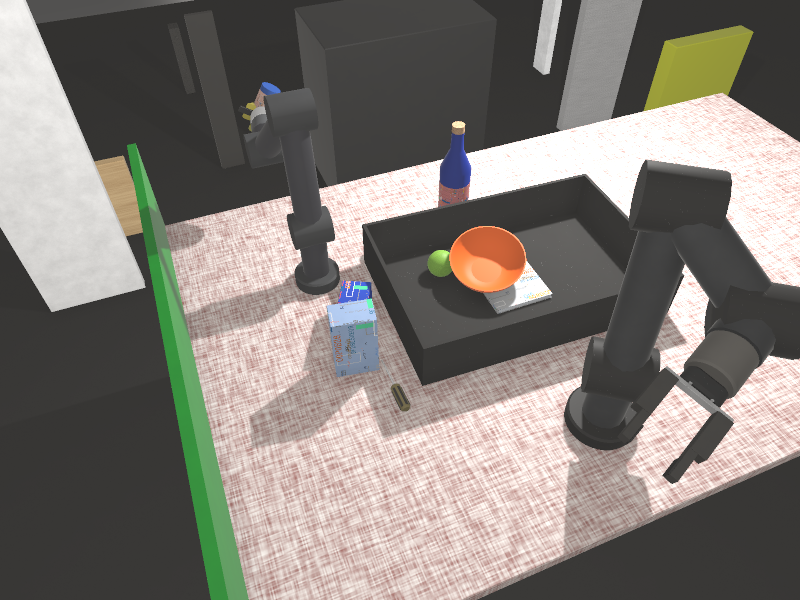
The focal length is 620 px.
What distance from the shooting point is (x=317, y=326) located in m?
1.397

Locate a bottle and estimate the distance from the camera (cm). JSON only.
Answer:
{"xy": [455, 170], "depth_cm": 146.9}

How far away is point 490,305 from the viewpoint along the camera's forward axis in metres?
1.435

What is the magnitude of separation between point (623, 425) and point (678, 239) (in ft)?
1.422

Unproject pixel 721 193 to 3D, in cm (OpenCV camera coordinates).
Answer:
(43.8, -14.5, 84.7)

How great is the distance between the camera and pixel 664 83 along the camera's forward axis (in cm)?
321.7

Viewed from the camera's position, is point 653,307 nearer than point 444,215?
Yes

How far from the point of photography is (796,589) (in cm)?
183.6

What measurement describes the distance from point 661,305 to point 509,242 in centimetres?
54.1

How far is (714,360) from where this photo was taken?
0.818 meters

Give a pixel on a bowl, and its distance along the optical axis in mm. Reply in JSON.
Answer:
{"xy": [487, 259], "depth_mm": 1491}

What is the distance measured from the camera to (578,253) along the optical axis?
5.108 ft

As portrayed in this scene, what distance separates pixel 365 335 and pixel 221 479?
1.230 ft

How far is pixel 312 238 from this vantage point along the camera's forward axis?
1.352 m

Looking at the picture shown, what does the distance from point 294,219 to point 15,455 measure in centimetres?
154.8

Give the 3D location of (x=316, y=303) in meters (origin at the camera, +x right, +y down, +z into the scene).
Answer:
(-0.194, 0.008, 1.446)

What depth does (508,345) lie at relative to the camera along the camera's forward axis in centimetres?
128.8

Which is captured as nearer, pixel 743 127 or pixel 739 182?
pixel 739 182

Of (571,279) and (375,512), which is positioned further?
(571,279)
